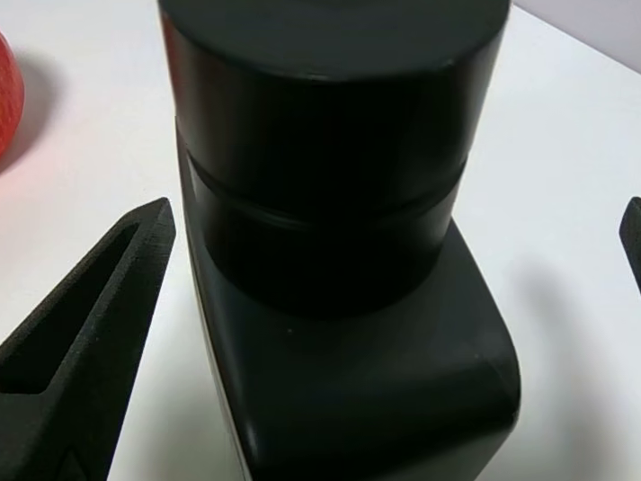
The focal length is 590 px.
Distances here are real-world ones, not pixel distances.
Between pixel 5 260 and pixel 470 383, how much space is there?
0.181 meters

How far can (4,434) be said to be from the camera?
2.66 inches

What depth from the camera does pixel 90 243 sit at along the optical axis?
0.677 feet

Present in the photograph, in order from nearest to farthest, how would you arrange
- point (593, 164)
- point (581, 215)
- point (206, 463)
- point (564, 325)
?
point (206, 463) < point (564, 325) < point (581, 215) < point (593, 164)

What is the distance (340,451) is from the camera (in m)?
0.065

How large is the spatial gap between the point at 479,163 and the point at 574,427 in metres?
0.115

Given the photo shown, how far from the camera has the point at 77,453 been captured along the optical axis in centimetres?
7.7

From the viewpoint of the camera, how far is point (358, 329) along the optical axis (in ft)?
0.235

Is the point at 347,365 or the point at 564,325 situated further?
the point at 564,325

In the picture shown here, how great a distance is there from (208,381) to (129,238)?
82 millimetres

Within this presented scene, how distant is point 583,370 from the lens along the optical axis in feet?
0.602

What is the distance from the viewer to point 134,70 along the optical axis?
10.71 inches

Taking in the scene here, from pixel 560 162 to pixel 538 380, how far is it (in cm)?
10.8

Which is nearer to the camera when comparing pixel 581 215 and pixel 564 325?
pixel 564 325

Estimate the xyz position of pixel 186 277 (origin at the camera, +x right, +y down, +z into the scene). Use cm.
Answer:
(-4.5, 1.2, 19.9)

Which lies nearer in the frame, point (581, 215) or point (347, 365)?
point (347, 365)

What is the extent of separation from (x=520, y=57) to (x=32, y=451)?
0.292 m

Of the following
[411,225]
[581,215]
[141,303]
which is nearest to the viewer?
[411,225]

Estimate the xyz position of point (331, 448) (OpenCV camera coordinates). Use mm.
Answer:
(1, 23, 64)

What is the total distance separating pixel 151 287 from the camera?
0.354 feet

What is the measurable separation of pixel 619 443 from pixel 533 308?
49 millimetres

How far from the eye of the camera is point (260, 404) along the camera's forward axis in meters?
0.065

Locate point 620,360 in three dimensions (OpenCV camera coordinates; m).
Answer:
(0.099, 0.039, 0.186)
